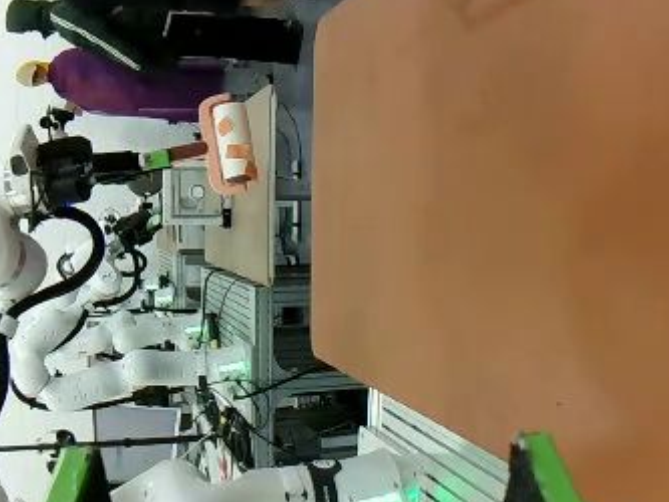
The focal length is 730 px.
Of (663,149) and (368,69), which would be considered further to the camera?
(368,69)

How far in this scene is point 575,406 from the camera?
2.035 ft

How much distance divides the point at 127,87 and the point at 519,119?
8.843 feet

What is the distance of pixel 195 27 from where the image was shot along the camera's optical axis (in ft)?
10.353

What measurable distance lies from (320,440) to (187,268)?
103.8 cm

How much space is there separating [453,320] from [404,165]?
10.08 inches

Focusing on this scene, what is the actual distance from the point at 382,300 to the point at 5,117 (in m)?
3.187

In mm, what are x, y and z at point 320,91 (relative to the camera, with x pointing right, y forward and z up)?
(-26, 1357, 303)

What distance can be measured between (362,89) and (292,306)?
4.481 ft

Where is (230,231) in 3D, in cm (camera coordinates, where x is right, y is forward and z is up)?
(-37.4, 259.1, 7.0)

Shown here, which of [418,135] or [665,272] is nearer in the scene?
[665,272]

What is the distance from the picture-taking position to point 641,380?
1.762ft

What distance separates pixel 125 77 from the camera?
3100mm

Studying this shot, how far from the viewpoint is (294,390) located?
2.466 metres

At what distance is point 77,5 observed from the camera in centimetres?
291.4

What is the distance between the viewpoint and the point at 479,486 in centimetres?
92.7

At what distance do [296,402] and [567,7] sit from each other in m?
2.171

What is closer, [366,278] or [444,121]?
[444,121]

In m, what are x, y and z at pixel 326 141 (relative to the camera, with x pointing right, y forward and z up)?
(-0.014, 1.326, 0.201)

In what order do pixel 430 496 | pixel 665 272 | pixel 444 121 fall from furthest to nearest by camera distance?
pixel 430 496 > pixel 444 121 > pixel 665 272

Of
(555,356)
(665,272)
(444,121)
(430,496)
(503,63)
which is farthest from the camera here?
(430,496)

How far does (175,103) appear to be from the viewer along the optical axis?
10.527ft

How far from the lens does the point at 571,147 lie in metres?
0.636
